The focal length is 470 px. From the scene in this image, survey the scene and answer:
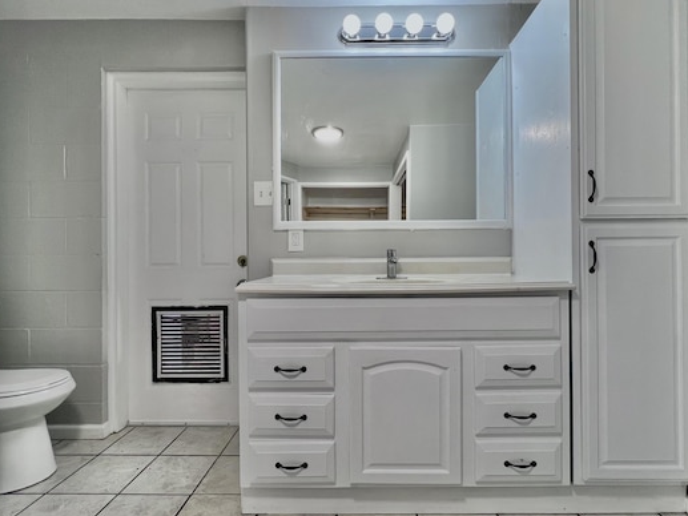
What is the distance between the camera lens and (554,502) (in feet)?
5.40

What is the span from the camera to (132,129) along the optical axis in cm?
255

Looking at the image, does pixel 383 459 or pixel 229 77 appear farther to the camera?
pixel 229 77

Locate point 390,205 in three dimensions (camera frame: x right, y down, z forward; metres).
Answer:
(0.22, -0.25, 2.21)

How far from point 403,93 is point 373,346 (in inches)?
50.1

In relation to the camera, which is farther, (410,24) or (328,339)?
(410,24)

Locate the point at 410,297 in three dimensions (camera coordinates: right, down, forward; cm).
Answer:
(23, 13, 160)

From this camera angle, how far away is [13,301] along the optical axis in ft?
7.85

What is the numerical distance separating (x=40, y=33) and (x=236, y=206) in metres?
1.29

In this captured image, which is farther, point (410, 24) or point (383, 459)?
point (410, 24)

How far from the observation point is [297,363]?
1.59m

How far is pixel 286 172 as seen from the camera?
223cm

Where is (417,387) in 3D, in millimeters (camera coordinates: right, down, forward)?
(249, 442, 1589)

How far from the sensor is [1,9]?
2268 mm

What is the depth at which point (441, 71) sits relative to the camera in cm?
222

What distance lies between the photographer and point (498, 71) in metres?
2.20

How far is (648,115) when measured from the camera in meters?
1.57

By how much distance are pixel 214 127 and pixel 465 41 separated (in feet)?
4.49

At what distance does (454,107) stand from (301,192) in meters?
0.83

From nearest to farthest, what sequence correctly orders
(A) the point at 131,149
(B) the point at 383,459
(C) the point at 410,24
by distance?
1. (B) the point at 383,459
2. (C) the point at 410,24
3. (A) the point at 131,149

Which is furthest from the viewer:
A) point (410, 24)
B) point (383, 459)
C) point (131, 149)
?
point (131, 149)

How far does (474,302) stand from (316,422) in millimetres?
677

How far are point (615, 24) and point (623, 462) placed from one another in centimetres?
148
